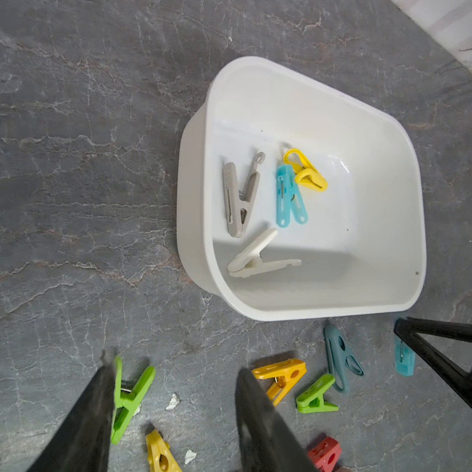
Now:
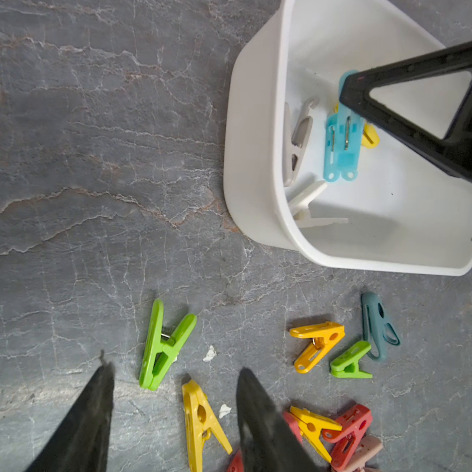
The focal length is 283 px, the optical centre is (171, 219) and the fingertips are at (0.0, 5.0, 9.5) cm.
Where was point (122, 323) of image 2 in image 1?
[84, 381]
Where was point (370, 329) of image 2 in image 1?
[334, 362]
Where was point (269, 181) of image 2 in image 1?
[202, 250]
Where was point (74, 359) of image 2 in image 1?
[38, 420]
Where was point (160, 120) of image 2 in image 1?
[115, 191]
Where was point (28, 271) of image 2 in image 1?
out of view
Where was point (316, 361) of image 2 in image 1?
[279, 399]
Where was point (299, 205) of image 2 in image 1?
[250, 255]
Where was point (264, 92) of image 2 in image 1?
[198, 170]
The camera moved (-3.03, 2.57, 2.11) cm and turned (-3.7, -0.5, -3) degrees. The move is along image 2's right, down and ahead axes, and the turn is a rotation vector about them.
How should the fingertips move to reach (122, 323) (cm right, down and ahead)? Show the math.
Match in image 1: (84, 381)
Lens distortion: small
With the camera's turn undone = (84, 381) rotated by (3.7, 0.5, 3) degrees = (82, 353)
Parallax in x = 82 − 122 = -40 px
Pixels from centre = 82 − 171 = -89 px
Depth = (focal length × move right − pixels from centre × move ahead) ÷ parallax = (283 × (-3.03) − (-89) × 2.11) ÷ (-40) = (-857.49 − (-187.79)) ÷ (-40) = -669.7 ÷ (-40) = 16.7 cm
Right of the camera ≈ -2.9 cm
Down from the camera ≈ 5.7 cm
Offset = (right, down, depth) − fingertips = (-2.9, 5.7, 16.7) − (0.0, 5.0, 9.5) = (-2.9, 0.7, 7.2) cm
Would closing now pinch that exact spot? no
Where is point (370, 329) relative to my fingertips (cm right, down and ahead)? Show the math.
Match in image 1: (334, 362)
Lens distortion: small
With the camera's turn undone = (334, 362) rotated by (3.7, 0.5, 3) degrees = (325, 348)
Parallax in x = 325 − 370 = -45 px
Pixels from centre = 325 − 171 = 154 px
Depth = (focal length × move right − pixels from centre × move ahead) ÷ parallax = (283 × (-3.03) − 154 × 2.11) ÷ (-45) = (-857.49 − 324.94) ÷ (-45) = -1182.43 ÷ (-45) = 26.3 cm
Right of the camera ≈ 18.6 cm
Down from the camera ≈ 9.6 cm
Offset = (right, down, depth) − fingertips = (18.6, 9.6, 26.3) − (0.0, 5.0, 9.5) = (18.6, 4.6, 16.8) cm
Would closing now pinch that exact spot? no
